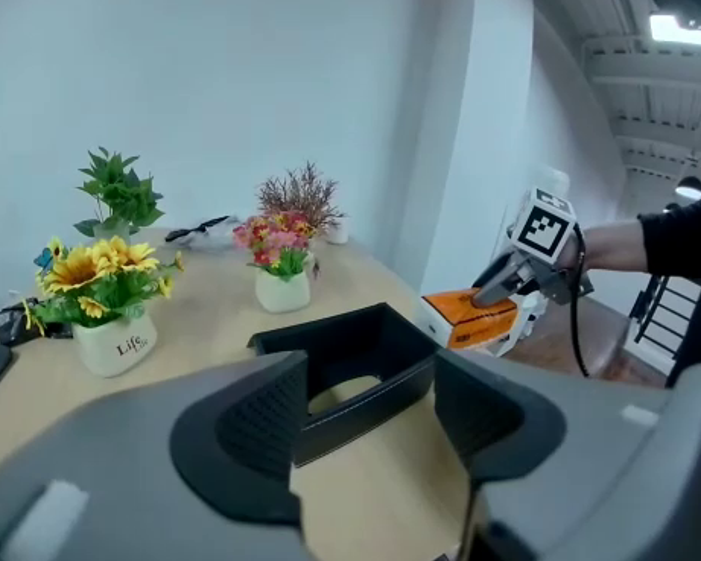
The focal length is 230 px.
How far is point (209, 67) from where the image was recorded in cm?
55.1

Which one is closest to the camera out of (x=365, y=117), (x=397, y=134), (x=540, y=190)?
(x=540, y=190)

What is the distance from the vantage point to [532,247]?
0.237 meters

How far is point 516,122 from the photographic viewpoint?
88.1 centimetres

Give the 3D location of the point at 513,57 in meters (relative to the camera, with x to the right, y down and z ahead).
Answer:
(0.855, -1.173, 0.690)

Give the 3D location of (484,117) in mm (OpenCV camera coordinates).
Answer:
(629, -761, 808)

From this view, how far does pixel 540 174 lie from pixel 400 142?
35.95 inches

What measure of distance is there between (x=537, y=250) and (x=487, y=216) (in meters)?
1.045

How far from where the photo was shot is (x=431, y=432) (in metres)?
0.270

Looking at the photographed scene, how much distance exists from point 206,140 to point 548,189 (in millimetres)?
1753

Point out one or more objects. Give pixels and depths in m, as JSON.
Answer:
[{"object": "box", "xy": [367, 427], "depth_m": 0.257}]

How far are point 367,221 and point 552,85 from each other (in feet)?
7.307

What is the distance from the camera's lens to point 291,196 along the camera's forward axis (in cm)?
56.9

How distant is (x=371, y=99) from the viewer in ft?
2.723

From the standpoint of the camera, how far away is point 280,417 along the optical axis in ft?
0.258

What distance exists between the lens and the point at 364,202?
1.063 metres

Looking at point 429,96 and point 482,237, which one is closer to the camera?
point 429,96

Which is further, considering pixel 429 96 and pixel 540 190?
pixel 429 96
